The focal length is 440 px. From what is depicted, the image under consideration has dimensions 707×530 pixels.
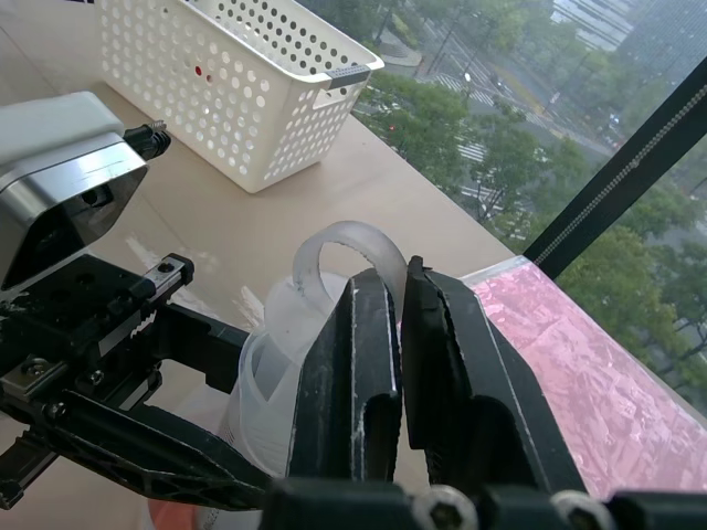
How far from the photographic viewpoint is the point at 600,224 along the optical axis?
2.270ft

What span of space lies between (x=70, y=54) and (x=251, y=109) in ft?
0.726

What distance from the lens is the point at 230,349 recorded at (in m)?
0.164

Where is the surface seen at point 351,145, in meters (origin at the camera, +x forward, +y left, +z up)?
(0.532, -0.004, 0.144)

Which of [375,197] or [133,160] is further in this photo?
[375,197]

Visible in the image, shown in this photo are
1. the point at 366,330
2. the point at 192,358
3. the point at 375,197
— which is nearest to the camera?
the point at 366,330

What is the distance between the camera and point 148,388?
16.6 cm

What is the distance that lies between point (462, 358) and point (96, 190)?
0.324 ft

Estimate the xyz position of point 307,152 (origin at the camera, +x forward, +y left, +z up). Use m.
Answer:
(0.448, 0.042, 0.113)

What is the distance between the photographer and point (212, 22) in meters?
0.337

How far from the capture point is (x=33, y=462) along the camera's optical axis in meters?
0.131

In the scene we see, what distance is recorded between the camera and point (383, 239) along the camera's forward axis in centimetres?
9.1

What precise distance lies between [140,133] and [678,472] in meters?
0.430

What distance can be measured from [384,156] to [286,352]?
1.540ft

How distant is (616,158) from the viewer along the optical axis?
0.652 m

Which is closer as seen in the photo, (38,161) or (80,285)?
(38,161)

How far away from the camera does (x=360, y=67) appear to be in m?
0.434
